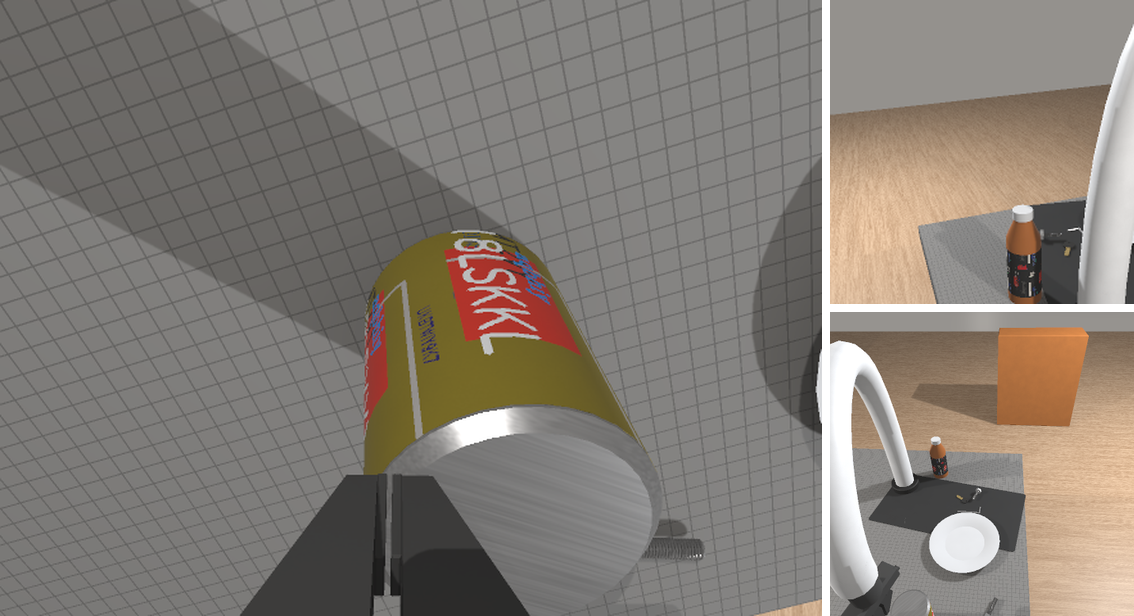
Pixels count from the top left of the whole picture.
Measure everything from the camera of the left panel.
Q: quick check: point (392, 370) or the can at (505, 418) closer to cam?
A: the can at (505, 418)
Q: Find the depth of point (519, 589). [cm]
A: Estimated at 17.0 centimeters.
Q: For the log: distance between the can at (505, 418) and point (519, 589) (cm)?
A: About 5.4 centimeters apart.
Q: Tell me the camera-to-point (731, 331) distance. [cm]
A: Estimated at 26.8 centimeters.
